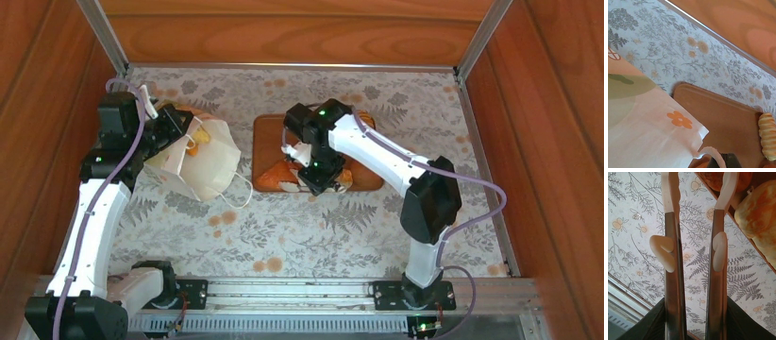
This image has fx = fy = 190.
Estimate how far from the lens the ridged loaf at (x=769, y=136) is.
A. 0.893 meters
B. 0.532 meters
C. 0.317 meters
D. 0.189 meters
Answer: B
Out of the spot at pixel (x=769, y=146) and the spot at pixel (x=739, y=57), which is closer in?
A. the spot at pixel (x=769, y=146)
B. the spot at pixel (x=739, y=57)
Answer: A
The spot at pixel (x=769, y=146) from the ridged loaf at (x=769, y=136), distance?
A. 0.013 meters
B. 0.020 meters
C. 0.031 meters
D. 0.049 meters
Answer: C
